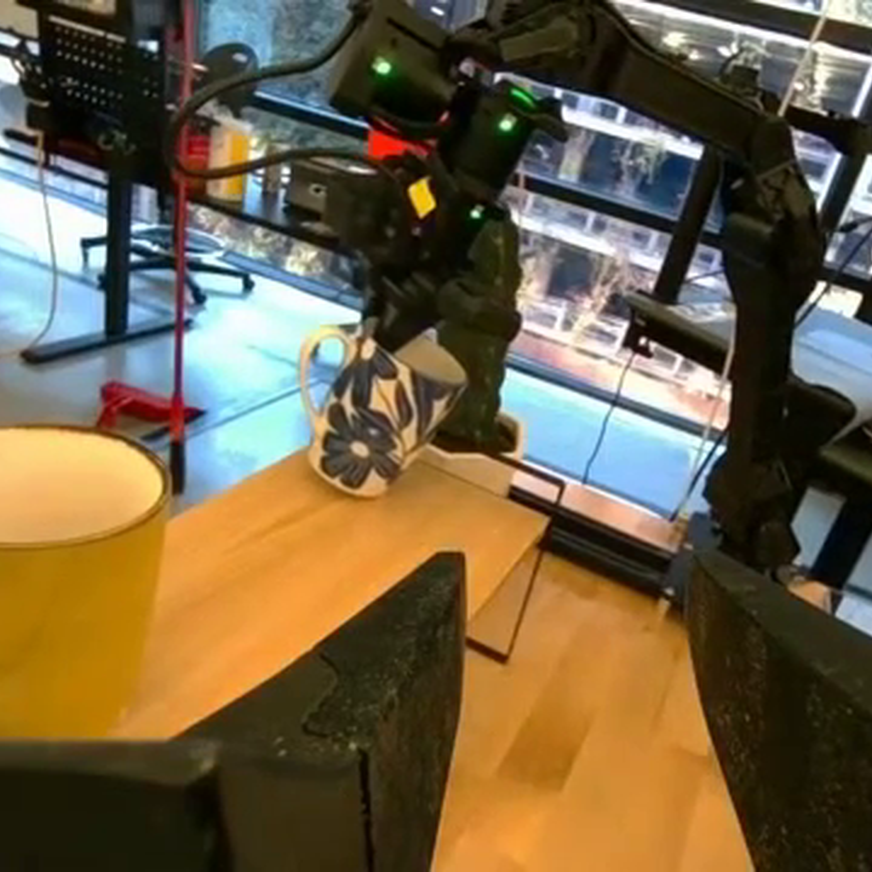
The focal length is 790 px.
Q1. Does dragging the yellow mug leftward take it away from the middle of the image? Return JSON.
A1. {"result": "yes"}

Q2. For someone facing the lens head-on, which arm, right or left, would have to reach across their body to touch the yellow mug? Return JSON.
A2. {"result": "left"}

